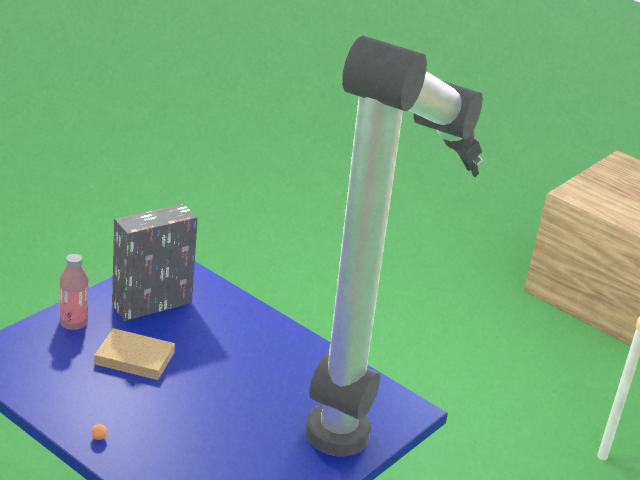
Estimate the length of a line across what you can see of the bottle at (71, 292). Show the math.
Real span ≈ 5.2 cm
Edge pixels: (60, 292), (87, 292)
Apparent span = 87 - 60 = 27 px
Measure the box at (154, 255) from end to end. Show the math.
Real span ≈ 21.7 cm
Edge pixels: (153, 312), (156, 210)
Apparent span = √((156 - 153)² + (312 - 210)²) = 102 px
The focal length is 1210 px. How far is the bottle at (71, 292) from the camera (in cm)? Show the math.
Distance from the camera = focal length · real span / apparent span = 1210 · 5.2 / 27 = 233.0 cm
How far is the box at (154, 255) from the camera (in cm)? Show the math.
Distance from the camera = focal length · real span / apparent span = 1210 · 21.7 / 102 = 257.4 cm
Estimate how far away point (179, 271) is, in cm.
246.7
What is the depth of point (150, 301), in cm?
246.4
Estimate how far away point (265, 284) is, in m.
3.820
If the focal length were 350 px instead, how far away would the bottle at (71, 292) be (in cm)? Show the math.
Distance from the camera = focal length · real span / apparent span = 350 · 5.2 / 27 = 67.4 cm
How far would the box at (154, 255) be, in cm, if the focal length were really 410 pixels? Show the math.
Distance from the camera = focal length · real span / apparent span = 410 · 21.7 / 102 = 87.2 cm
